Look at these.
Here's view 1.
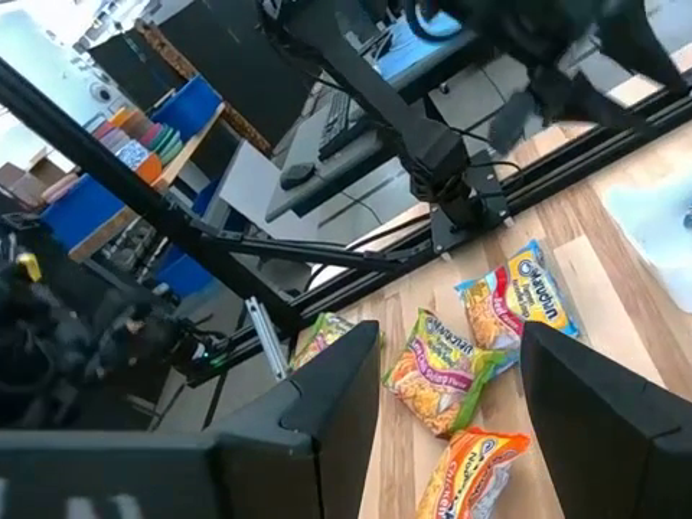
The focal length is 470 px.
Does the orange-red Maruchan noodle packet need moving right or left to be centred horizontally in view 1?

Left.

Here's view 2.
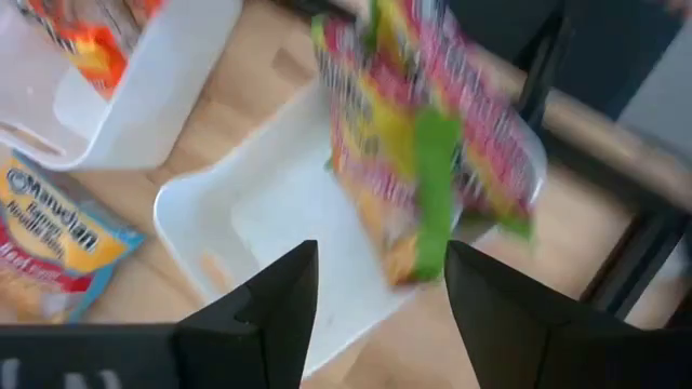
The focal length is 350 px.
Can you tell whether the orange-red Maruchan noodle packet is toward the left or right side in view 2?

Left.

